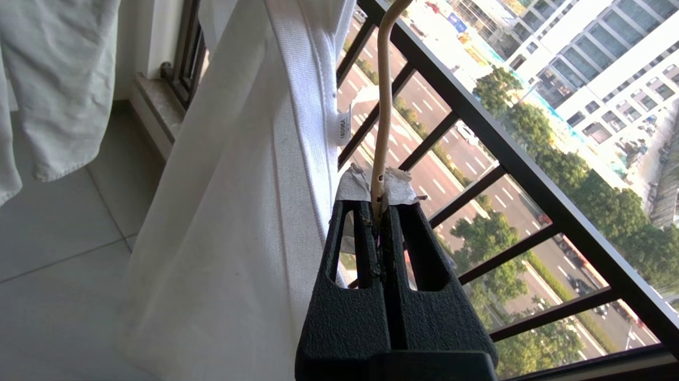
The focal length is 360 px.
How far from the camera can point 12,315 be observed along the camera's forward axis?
91.5 cm

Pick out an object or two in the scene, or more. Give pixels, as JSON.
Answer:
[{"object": "thin cream hanger", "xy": [383, 102]}]

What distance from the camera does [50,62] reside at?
63.0 cm

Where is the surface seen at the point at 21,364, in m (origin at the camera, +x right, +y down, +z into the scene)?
(-0.784, 0.429, 0.877)

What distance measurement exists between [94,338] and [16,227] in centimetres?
39.2

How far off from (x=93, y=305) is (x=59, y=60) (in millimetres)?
687

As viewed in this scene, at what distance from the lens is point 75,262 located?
102.8cm

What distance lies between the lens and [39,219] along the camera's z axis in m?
1.043

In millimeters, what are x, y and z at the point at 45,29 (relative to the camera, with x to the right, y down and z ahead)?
(-494, -271, 602)

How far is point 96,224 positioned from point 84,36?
666mm

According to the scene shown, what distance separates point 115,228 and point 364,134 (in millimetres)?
884

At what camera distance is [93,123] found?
78.5 cm

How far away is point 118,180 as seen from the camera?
3.913 ft

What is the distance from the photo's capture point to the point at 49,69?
635 millimetres

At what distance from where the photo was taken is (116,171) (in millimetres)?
1206
